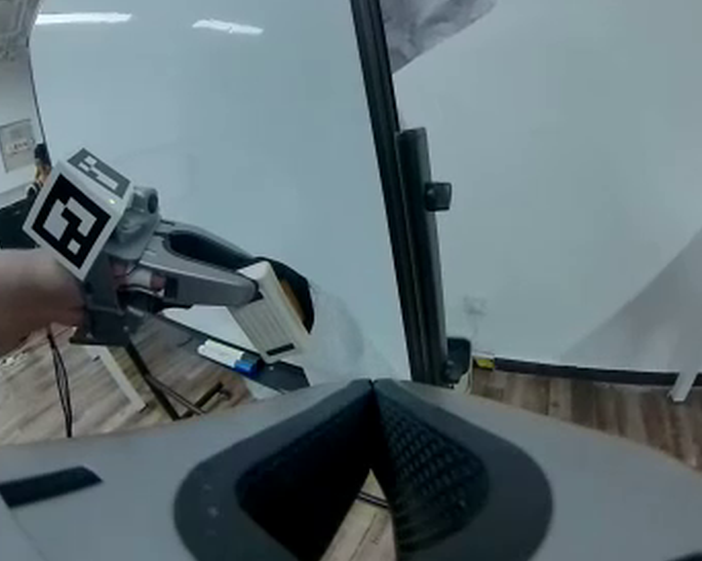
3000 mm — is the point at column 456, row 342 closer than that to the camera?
Yes
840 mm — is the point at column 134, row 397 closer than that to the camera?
No
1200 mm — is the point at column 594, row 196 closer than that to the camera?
Yes
